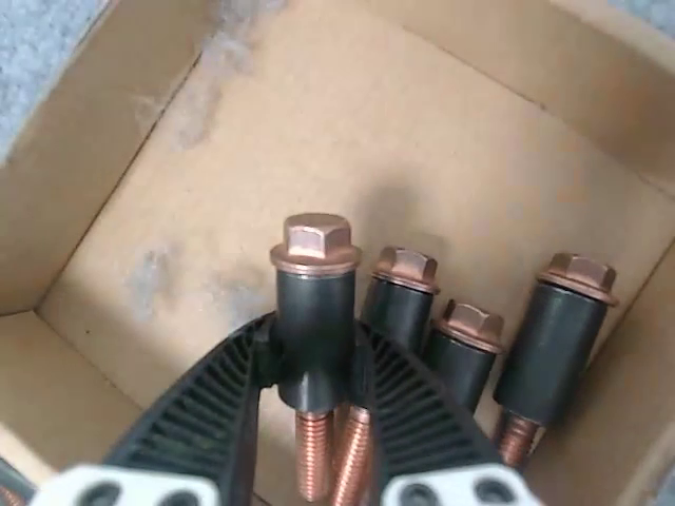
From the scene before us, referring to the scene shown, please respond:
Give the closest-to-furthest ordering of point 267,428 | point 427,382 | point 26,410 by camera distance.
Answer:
point 427,382 → point 26,410 → point 267,428

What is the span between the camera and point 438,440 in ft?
0.284

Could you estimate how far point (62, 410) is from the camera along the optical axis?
5.18 inches

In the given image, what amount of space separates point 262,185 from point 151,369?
0.228 ft

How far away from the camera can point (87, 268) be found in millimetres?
162

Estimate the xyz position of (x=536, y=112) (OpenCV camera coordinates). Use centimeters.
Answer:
(5.7, -4.3, 14.6)

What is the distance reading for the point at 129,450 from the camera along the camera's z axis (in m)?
0.081

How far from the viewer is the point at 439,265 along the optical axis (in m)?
0.146

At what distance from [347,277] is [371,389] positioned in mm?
26

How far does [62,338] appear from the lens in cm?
16.0

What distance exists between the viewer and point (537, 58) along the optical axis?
126 mm

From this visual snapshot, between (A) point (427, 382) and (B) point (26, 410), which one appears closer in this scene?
(A) point (427, 382)

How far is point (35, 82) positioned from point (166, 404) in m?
0.150

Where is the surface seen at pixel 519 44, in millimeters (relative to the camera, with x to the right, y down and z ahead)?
(45, -55, 126)

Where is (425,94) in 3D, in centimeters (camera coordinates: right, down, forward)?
(2.5, -5.1, 15.2)

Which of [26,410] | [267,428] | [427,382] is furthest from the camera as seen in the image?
[267,428]

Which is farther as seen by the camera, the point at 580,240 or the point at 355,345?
the point at 580,240

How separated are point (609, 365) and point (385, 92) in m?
0.105

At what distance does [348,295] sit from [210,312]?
0.062 m

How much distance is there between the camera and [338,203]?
0.502 ft

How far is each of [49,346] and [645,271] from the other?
0.184 m

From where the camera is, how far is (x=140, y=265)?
160 mm
